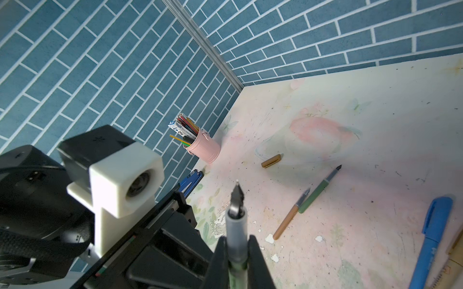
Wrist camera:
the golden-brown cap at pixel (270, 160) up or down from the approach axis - down
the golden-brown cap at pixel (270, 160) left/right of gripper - right
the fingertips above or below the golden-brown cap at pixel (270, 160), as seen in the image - below
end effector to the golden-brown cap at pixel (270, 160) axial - 32.5 centimetres
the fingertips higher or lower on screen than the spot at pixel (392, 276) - higher
